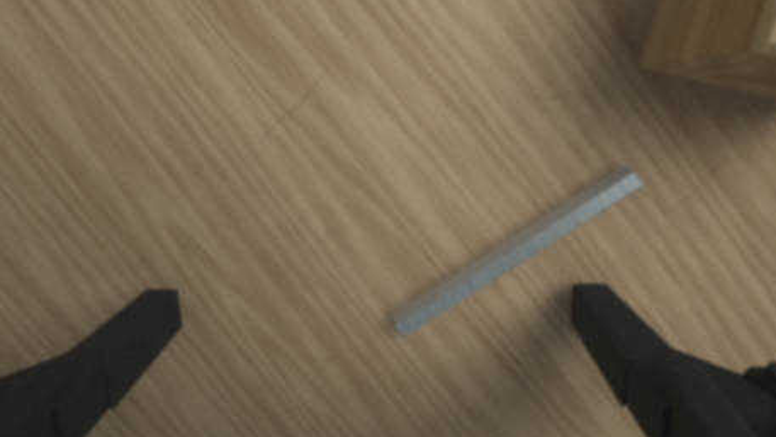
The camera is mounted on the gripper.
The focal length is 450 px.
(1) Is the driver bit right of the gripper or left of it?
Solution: right
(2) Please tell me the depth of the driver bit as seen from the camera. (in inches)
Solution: about 4.0 in
